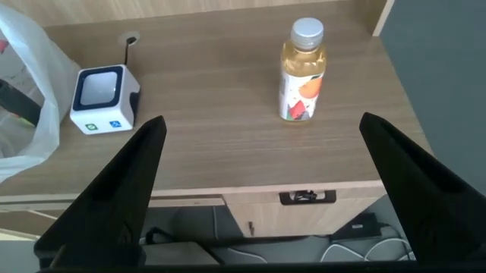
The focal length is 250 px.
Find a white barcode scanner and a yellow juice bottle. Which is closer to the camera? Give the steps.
White barcode scanner: at (105, 98), depth ≈ 44.4 cm
Yellow juice bottle: at (302, 73), depth ≈ 33.5 cm
Comparison: 33.5 < 44.4
Closer to the camera: yellow juice bottle
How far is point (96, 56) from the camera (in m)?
0.600
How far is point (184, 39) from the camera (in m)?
0.604
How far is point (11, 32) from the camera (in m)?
0.424
